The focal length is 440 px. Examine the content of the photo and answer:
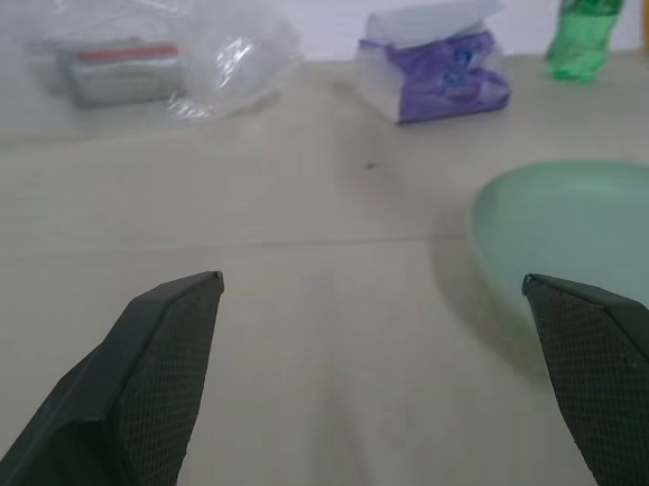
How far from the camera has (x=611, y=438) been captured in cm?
6.9

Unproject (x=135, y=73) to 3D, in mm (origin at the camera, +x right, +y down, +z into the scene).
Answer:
(-187, -168, 443)

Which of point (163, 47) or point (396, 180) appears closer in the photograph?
point (396, 180)

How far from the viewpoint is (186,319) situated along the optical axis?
0.080 m

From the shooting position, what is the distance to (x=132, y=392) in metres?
0.061

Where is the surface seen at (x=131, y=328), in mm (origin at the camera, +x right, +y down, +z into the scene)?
(-30, 14, 70)

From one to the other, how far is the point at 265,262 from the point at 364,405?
0.351ft

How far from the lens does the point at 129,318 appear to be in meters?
0.072

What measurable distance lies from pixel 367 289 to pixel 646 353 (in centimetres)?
16.6

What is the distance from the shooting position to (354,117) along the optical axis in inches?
16.98

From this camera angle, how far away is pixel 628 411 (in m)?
0.066

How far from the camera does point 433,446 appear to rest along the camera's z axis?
0.156 metres

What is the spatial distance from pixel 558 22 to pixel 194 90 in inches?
15.89

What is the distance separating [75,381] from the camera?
0.061 metres

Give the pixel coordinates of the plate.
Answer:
(585, 234)

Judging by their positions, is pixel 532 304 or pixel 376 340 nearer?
pixel 532 304

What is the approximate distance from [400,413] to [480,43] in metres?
0.394

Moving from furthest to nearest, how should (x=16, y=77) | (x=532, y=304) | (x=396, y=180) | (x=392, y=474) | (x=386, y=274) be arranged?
(x=16, y=77), (x=396, y=180), (x=386, y=274), (x=392, y=474), (x=532, y=304)
